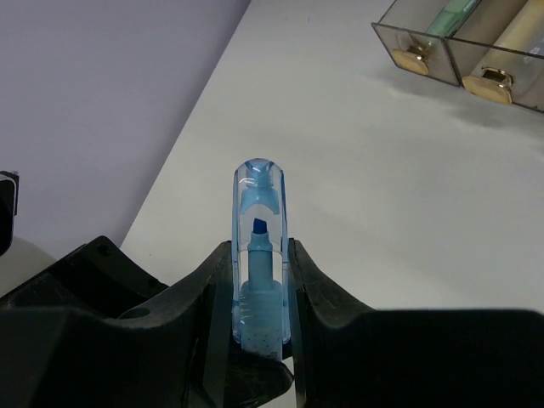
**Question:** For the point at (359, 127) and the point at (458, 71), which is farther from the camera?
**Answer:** The point at (359, 127).

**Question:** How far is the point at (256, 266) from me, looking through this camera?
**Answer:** 140 mm.

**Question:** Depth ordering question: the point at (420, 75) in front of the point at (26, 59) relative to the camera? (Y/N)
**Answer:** Y.

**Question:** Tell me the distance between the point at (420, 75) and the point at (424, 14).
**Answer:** 59 mm.

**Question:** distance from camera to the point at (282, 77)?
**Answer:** 471 mm.

